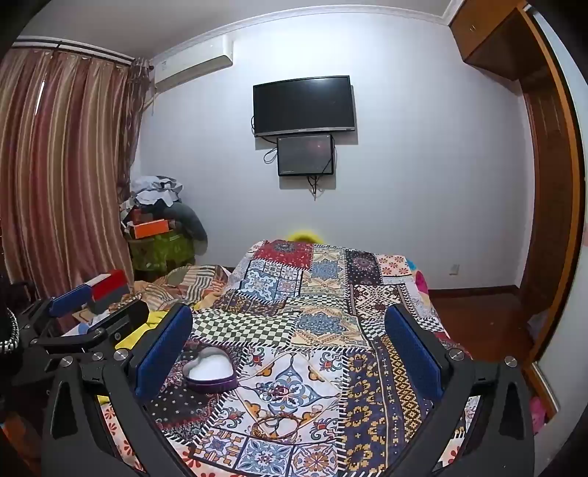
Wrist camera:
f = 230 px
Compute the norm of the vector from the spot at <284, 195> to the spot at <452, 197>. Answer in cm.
Estimated: 131.4 cm.
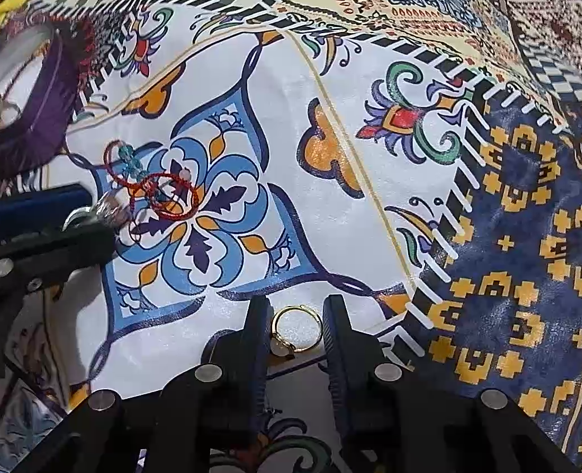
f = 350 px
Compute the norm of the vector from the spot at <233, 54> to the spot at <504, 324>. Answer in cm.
Estimated: 15.4 cm.
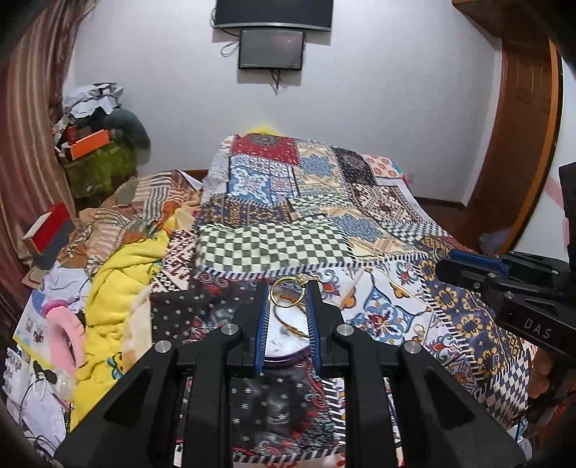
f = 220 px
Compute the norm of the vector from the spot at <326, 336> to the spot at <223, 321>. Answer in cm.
Estimated: 22.3 cm.
